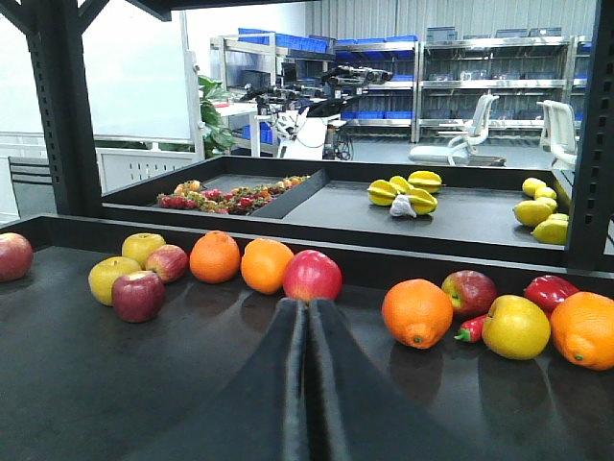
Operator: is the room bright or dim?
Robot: bright and well lit
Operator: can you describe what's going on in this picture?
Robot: a bunch of fruit is spread out on a dark display with tiers, including apples and oranges, with more yellow and red produce on the tier behind. in the background there's a room with metal shelving holding blue bins, plus a couple of pale chairs.
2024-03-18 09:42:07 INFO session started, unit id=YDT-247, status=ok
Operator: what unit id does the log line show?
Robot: YDT-247
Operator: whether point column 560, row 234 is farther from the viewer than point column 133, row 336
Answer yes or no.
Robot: yes
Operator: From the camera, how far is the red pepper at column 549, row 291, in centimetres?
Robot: 69.1 centimetres
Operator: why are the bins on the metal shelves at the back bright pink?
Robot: they're not pink, they're blue
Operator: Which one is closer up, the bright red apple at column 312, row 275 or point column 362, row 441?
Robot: point column 362, row 441
